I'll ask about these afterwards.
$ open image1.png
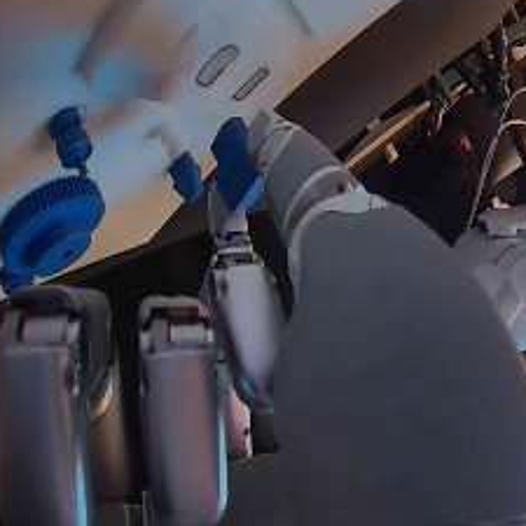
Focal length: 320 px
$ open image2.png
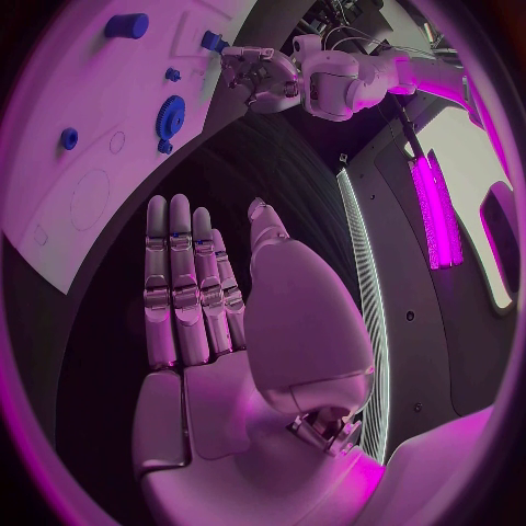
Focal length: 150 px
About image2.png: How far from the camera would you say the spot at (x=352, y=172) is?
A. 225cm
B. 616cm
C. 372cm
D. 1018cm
A. 225cm

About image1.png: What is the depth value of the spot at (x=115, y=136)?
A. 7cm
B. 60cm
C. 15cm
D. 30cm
C. 15cm

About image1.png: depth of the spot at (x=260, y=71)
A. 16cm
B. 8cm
A. 16cm

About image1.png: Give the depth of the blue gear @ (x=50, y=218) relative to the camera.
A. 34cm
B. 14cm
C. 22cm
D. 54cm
B. 14cm

